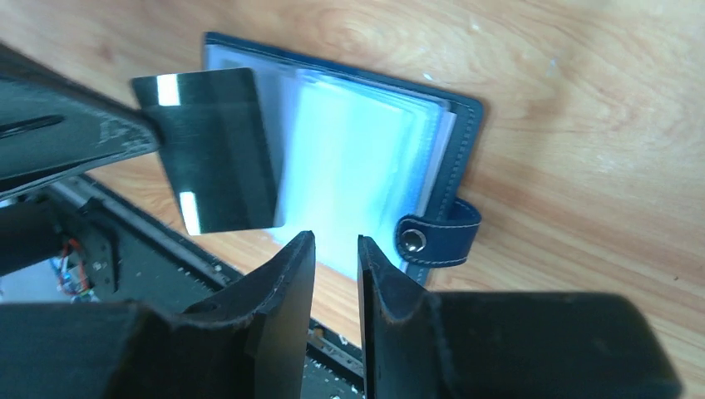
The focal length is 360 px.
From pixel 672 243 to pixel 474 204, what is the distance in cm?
6.9

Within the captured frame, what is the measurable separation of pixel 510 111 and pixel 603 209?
5.0cm

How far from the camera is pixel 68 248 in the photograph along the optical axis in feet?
1.191

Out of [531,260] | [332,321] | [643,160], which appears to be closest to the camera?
[643,160]

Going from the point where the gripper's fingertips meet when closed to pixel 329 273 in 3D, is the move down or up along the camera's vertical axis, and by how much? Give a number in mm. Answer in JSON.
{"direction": "down", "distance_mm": 27}

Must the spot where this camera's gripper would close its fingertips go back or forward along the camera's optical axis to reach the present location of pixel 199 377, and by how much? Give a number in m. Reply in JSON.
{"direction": "back", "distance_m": 0.101}

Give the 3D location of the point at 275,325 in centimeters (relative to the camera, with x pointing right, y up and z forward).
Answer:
(-1.6, -2.9, 8.0)

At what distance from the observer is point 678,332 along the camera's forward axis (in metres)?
0.133

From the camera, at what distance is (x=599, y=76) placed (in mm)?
121

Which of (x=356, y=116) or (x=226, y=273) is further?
(x=226, y=273)

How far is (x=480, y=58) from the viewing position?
0.138 metres

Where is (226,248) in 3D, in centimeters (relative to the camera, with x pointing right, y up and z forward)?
(-8.7, -3.7, 25.3)

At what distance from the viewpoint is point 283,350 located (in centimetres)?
9.0

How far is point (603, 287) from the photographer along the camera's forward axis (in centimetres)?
14.0

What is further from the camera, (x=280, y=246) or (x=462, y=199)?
(x=280, y=246)

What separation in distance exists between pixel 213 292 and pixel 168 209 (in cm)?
7.3

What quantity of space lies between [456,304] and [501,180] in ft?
0.417

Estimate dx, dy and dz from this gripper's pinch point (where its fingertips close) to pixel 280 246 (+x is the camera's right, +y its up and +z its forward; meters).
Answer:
(-0.037, -0.013, 0.076)

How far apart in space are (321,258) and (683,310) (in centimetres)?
15.7

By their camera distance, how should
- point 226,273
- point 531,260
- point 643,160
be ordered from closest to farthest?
point 643,160, point 531,260, point 226,273

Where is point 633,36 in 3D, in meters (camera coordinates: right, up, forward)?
(0.092, 0.052, 0.114)

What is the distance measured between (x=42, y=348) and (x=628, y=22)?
0.159 metres

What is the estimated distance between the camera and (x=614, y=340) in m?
0.031

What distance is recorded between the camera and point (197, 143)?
0.560 feet

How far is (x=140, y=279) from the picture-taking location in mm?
331

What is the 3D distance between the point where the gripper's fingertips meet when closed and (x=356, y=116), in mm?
56

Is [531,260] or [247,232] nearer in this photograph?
[531,260]
